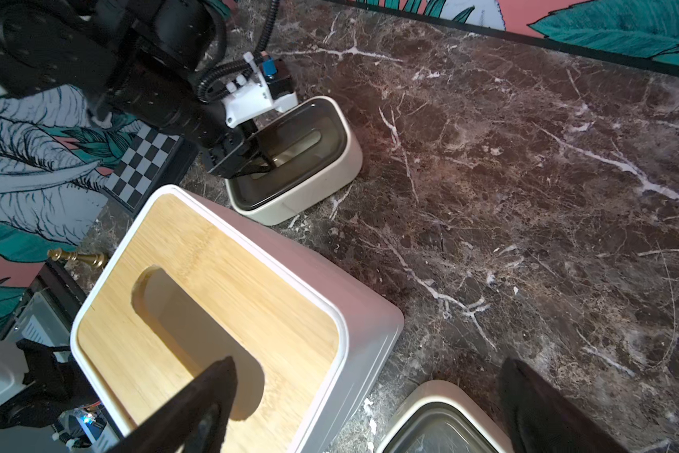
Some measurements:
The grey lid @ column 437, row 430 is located 0.22 m from the end effector's fingertips.
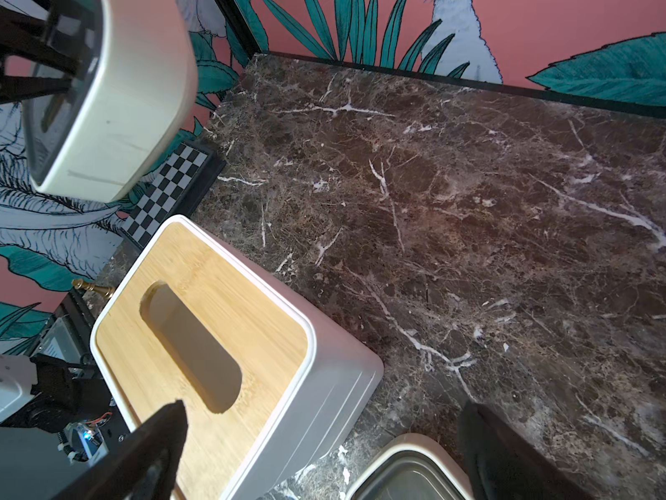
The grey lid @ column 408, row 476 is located 0.23 m from the end effector's fingertips.
